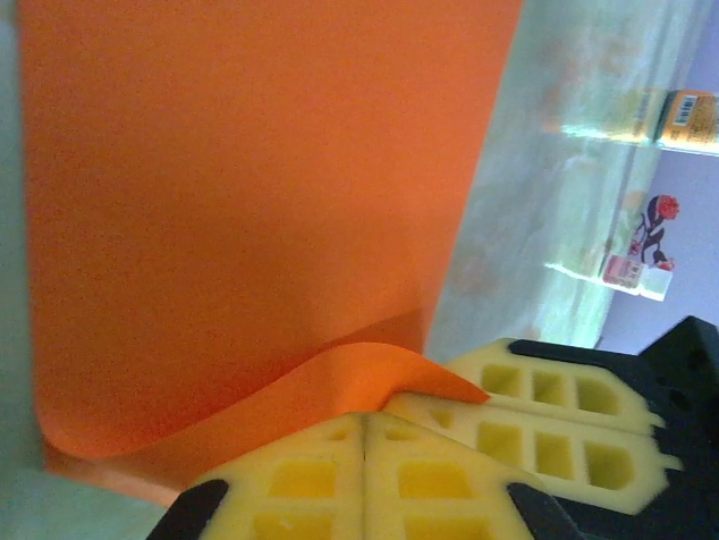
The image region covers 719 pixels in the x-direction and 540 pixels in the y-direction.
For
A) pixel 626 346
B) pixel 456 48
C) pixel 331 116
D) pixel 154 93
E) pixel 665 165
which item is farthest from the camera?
pixel 626 346

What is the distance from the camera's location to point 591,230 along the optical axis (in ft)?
0.99

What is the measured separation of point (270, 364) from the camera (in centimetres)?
8.2

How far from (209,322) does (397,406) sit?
0.06 meters

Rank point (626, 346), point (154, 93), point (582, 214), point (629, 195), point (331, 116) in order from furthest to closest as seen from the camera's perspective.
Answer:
point (626, 346)
point (629, 195)
point (582, 214)
point (331, 116)
point (154, 93)

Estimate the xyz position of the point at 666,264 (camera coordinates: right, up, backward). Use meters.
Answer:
(0.392, 0.007, -0.564)

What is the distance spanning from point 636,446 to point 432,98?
3.64 inches

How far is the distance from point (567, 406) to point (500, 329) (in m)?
0.09

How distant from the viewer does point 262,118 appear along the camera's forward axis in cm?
6.4

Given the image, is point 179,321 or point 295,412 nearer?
point 179,321

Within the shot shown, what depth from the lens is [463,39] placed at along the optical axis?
0.330ft

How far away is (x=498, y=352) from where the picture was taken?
0.412 feet

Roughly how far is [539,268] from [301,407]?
0.17 meters

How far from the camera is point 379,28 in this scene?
78 mm

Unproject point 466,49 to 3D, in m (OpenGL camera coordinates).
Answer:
(0.025, 0.052, -0.103)

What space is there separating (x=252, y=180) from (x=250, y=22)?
2.1 centimetres

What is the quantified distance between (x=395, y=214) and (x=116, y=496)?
7.2cm

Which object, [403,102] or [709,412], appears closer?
[403,102]

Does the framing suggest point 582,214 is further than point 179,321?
Yes

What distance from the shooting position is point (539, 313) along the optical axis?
0.821ft

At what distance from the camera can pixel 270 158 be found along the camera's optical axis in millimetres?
68

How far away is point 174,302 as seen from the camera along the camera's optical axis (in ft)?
0.20

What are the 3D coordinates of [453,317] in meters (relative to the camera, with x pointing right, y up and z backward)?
(0.031, -0.016, -0.149)
